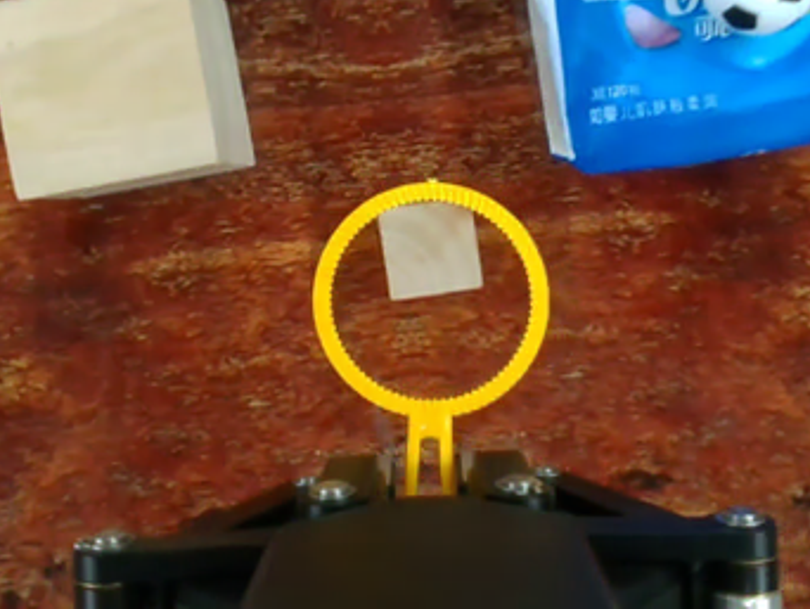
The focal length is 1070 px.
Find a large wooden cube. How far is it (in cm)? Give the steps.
Location: (117, 67)
Edges: (0, 105), (236, 63)
Apparent size = sqrt((236 - 0)^2 + (105 - 63)^2) = 240 px
True size ≈ 7.6 cm
Depth = focal length * true size / apparent size = 1070 * 7.6 / 240 = 33.9 cm
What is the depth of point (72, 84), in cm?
31.7
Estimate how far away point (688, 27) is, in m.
0.335
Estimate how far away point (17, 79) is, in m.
0.317
